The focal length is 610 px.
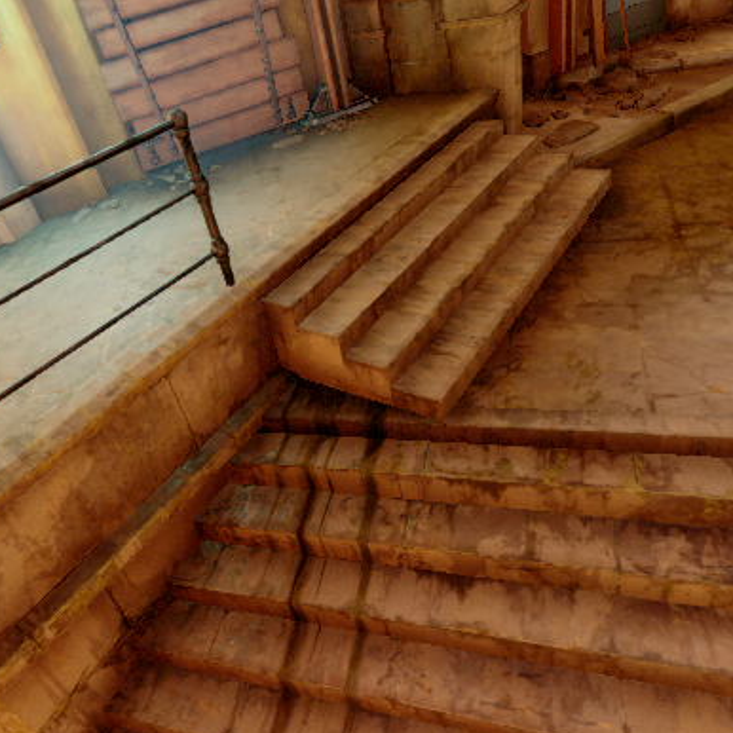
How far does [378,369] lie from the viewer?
3342mm

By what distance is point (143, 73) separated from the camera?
502cm

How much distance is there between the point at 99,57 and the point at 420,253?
3394 millimetres

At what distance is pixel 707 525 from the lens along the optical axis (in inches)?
118

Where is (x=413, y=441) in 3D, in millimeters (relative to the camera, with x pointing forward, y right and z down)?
(3431, 238, 404)

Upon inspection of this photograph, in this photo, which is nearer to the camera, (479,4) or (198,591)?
(198,591)

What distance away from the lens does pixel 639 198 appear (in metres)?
4.87

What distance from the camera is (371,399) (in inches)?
140

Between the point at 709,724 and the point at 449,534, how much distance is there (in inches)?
48.9

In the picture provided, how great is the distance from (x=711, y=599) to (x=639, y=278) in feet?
6.50

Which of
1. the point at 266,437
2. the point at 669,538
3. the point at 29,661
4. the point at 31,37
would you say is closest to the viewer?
the point at 29,661

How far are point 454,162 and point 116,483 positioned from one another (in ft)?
11.0

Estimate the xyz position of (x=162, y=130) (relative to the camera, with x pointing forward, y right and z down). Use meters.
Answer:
(2.76, -0.98, -1.13)

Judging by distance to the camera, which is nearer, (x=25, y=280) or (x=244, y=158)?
(x=25, y=280)

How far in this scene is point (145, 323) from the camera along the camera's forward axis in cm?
334

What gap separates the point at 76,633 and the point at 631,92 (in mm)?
6804

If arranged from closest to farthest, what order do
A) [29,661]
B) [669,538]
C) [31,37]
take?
[29,661], [669,538], [31,37]

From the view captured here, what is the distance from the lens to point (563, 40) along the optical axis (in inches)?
252

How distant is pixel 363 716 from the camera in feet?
10.0

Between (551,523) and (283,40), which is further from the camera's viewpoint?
(283,40)

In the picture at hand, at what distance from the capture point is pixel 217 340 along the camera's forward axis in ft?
10.9

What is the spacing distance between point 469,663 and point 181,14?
5272 millimetres

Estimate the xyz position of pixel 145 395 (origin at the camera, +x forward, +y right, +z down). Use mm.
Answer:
(2997, -1132, 144)
